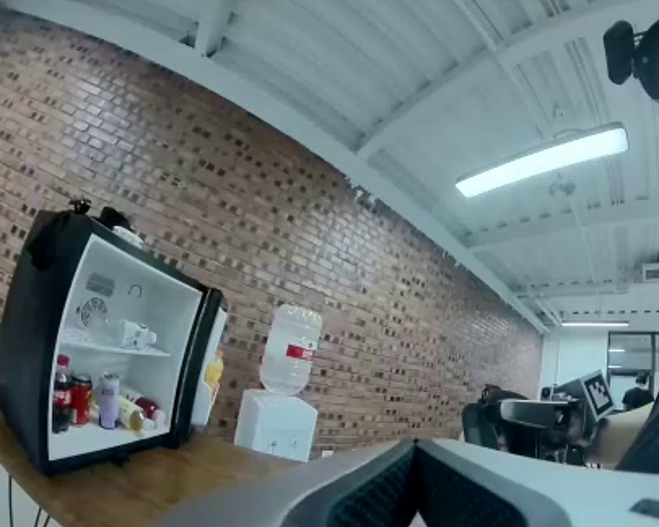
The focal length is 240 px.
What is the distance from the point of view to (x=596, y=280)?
2.154m

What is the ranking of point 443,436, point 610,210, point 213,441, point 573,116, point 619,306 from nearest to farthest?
point 213,441 → point 573,116 → point 610,210 → point 443,436 → point 619,306

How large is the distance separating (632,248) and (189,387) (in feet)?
12.466

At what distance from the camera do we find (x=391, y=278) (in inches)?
81.35

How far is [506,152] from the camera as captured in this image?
1607 mm

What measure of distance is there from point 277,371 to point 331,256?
93.9cm

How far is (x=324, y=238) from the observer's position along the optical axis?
185.8cm

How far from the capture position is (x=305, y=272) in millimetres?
1744

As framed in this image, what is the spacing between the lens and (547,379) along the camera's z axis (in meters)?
3.227

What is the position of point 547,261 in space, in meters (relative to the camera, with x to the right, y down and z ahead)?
(2.783, -0.160, 2.417)

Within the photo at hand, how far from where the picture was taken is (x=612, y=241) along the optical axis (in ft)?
5.147

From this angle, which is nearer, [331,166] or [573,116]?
[573,116]

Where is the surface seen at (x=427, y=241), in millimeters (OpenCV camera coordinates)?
(956, -246, 2354)

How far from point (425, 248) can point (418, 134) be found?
105.1 cm

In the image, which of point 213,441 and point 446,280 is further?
point 446,280

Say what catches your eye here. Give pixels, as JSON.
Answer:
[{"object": "fridge", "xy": [103, 348]}]

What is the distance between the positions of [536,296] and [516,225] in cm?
167.3

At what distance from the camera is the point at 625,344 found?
2178 millimetres
